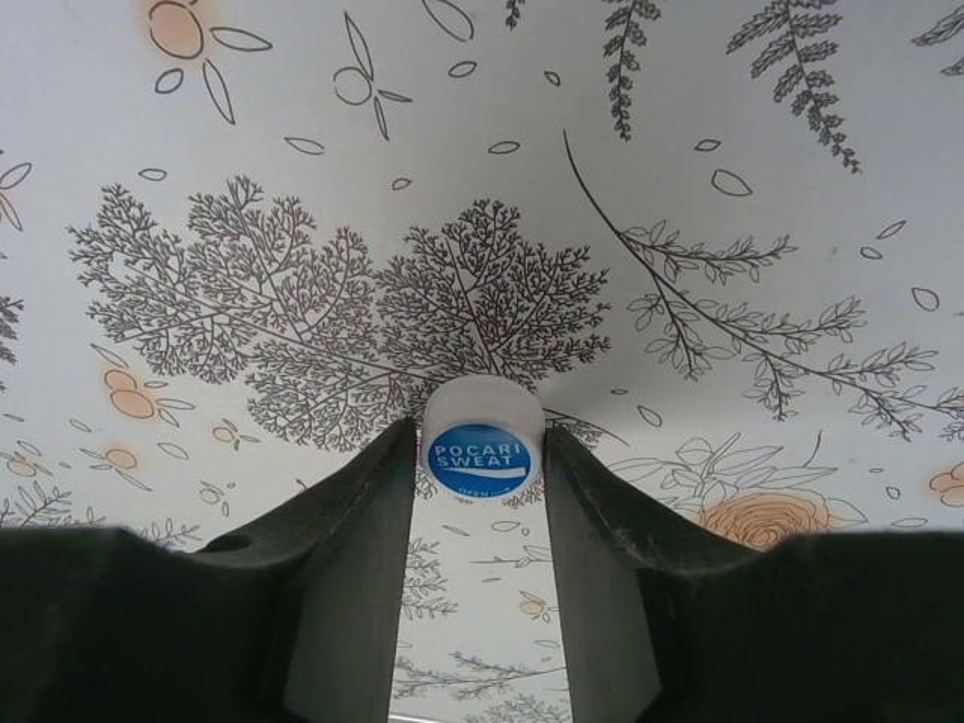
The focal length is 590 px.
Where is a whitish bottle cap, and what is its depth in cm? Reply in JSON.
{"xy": [484, 428], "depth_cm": 13.3}
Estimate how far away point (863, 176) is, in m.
0.11
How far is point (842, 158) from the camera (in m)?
0.11
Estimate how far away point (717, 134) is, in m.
0.11
